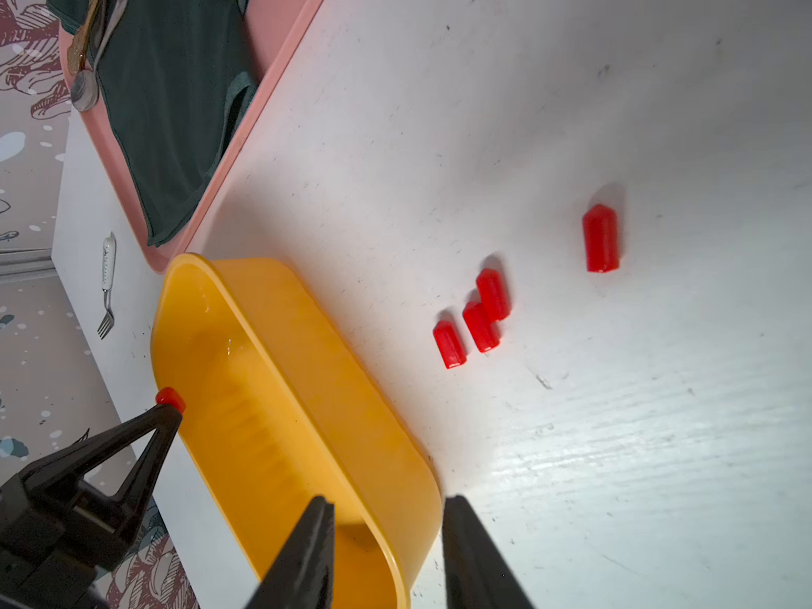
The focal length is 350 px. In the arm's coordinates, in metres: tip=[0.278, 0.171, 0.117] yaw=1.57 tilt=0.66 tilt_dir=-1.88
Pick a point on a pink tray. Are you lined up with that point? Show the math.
Pink tray: at (282, 29)
Spot straight below the gripper: (512, 370)
Offset right in the picture ≈ -0.150 m
Offset up in the picture ≈ 0.170 m
Picture right, in the arm's axes = (cos(yaw), sin(yaw)) = (cos(1.57), sin(1.57)) = (0.001, 1.000)
Picture up, in the arm's axes = (-sin(yaw), cos(yaw)) = (-1.000, 0.001)
Move = offset right * picture right + offset up * picture up = -0.150 * (0.001, 1.000) + 0.170 * (-1.000, 0.001) = (-0.170, -0.150) m
New position = tip + move = (0.278, 0.171) + (-0.170, -0.150) = (0.108, 0.021) m
Distance to move = sqrt((-0.170)^2 + (-0.150)^2) = 0.227 m
Lined up (within 0.02 m)? 0.227 >= 0.02, so no
